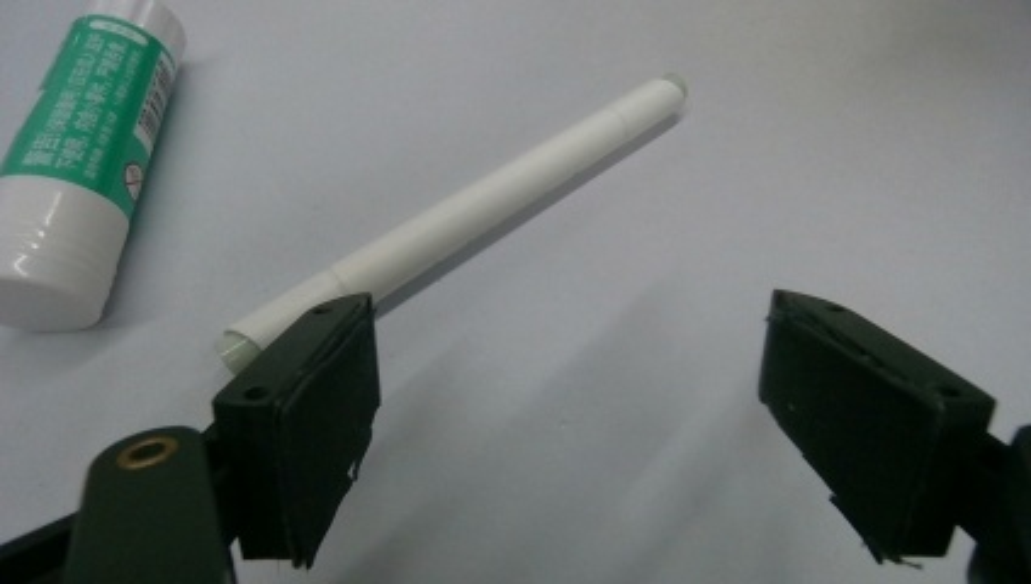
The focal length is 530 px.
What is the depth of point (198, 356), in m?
0.122
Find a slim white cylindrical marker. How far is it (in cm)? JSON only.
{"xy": [419, 244], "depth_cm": 12.9}
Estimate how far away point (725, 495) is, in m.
0.113
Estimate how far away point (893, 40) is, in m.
0.192
